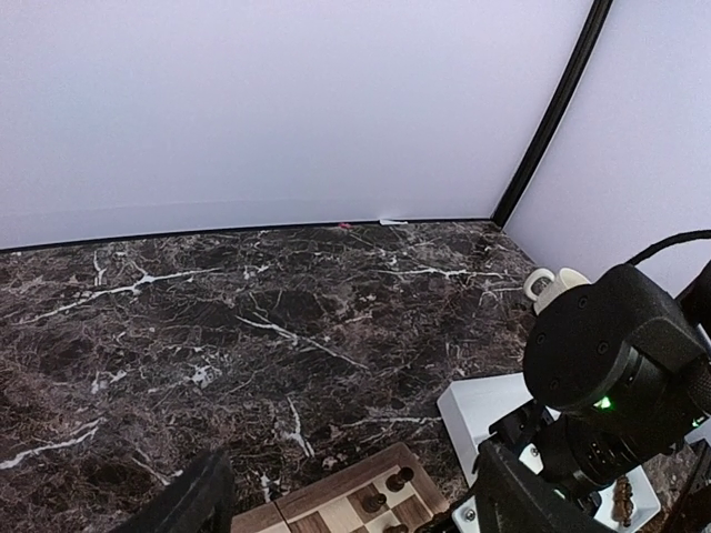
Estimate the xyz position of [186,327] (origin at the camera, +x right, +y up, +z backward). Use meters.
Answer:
(-0.187, -0.069, -0.416)

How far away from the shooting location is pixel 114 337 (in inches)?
14.69

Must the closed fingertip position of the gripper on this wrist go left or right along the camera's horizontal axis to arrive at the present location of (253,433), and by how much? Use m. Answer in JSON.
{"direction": "left", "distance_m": 0.093}

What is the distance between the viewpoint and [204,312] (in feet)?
1.445

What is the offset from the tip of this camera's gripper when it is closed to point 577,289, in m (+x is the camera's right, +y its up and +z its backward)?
(0.103, 0.044, -0.060)

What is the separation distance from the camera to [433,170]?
725 mm

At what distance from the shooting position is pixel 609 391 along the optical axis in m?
0.121

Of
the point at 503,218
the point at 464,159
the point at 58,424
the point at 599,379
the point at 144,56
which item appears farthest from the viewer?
the point at 503,218

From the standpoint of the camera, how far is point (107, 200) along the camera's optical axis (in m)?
0.470

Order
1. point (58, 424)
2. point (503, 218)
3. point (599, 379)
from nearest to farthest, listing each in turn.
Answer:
point (599, 379) < point (58, 424) < point (503, 218)

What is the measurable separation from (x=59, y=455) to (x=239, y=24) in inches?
20.38

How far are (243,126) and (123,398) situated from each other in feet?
1.256

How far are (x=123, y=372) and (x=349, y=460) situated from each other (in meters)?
0.251

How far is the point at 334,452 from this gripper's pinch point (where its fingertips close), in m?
0.289

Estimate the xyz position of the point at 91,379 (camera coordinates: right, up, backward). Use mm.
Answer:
(-265, -115, -325)

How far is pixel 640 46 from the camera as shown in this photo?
20.83 inches

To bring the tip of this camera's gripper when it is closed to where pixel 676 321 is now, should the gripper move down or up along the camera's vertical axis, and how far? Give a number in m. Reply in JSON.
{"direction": "up", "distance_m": 0.033}

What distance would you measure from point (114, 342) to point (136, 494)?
0.175m

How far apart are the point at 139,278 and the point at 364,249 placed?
1.164 feet

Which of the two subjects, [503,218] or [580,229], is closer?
[580,229]

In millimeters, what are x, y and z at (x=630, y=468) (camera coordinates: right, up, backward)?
(162, -114, -154)

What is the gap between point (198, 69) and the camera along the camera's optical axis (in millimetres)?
415

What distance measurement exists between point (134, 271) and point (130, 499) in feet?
0.968

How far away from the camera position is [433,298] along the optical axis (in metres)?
0.584

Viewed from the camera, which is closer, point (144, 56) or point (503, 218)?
point (144, 56)

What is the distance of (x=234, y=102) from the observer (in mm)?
470

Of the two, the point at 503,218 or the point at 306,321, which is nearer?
the point at 306,321
